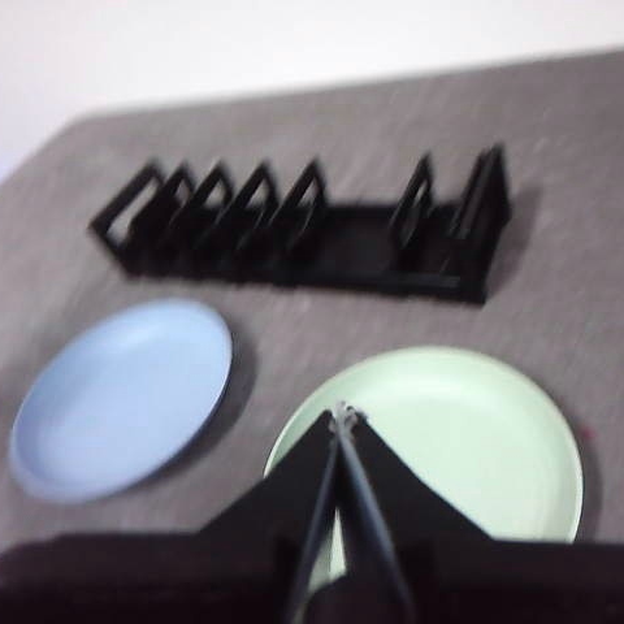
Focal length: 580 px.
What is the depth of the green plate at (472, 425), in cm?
39.9
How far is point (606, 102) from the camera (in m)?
0.612
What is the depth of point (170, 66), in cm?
94.3
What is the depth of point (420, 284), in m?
0.490
